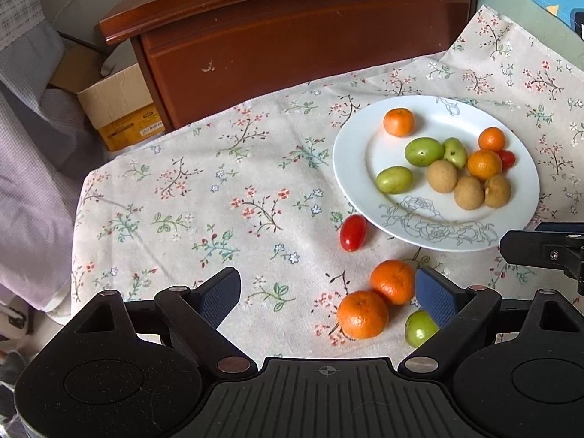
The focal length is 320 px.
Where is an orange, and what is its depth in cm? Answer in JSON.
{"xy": [362, 315], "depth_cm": 18.8}
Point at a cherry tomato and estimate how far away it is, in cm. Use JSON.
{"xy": [352, 231], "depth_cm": 24.3}
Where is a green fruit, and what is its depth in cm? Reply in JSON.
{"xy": [422, 152], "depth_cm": 28.0}
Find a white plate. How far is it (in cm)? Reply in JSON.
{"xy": [424, 218], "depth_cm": 25.6}
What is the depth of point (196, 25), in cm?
27.9
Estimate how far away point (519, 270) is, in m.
0.225
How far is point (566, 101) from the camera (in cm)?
31.0
